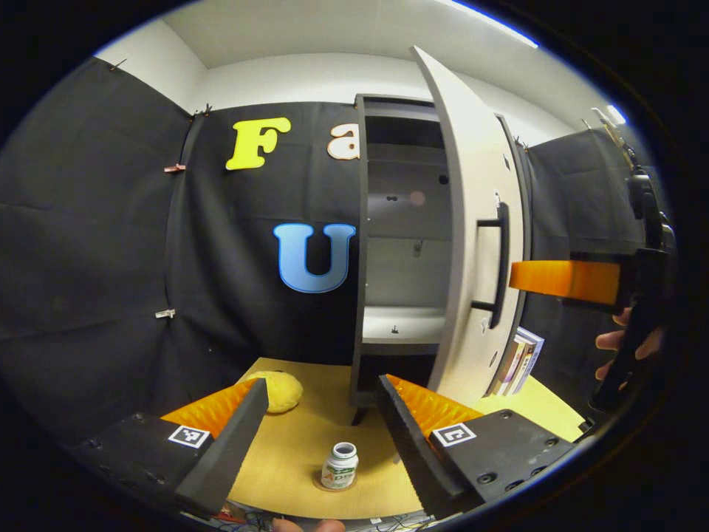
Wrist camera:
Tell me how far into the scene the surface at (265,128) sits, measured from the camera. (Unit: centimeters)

88.0 cm.

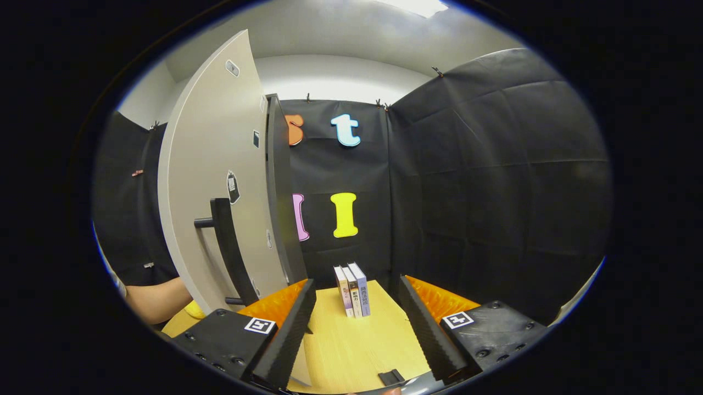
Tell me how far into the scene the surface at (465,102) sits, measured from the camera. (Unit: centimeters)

50.6 cm.

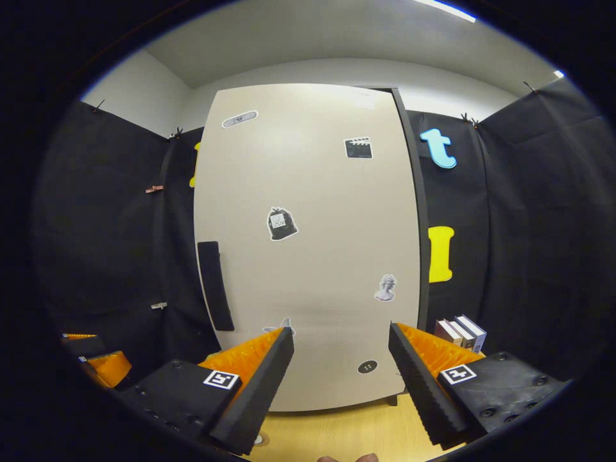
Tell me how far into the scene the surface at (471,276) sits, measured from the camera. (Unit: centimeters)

74.8 cm.

